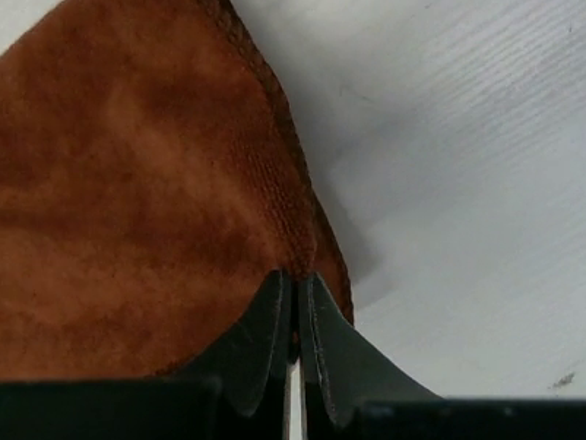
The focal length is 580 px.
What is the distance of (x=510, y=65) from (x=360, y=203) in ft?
0.21

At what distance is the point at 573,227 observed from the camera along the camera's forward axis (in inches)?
7.52

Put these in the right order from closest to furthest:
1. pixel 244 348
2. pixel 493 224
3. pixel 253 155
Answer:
1. pixel 244 348
2. pixel 253 155
3. pixel 493 224

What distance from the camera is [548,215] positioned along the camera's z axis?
191 millimetres

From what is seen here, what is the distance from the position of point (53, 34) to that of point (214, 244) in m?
0.08

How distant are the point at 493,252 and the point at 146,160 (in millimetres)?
122

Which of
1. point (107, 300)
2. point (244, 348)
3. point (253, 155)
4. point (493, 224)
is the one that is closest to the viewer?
point (244, 348)

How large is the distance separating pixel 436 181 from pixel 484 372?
0.264 feet

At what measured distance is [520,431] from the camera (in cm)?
3.2

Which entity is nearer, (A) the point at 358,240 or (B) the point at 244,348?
(B) the point at 244,348

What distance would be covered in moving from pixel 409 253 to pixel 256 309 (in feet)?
0.34

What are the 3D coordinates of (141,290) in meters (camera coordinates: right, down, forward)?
(-0.055, 0.025, 0.210)

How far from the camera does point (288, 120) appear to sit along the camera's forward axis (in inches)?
7.08

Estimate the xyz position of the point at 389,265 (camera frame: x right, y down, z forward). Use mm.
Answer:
(35, 16, 207)

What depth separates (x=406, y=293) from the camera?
21.0 cm

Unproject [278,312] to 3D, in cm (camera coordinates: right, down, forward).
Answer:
(-0.3, 1.8, 11.3)

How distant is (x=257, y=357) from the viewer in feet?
0.29

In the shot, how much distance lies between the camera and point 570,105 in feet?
0.58

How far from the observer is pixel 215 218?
18.9 cm

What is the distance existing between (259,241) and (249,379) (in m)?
0.10

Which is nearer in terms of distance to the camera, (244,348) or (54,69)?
(244,348)

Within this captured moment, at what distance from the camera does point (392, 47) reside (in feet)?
0.58

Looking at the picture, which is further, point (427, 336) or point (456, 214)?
point (427, 336)
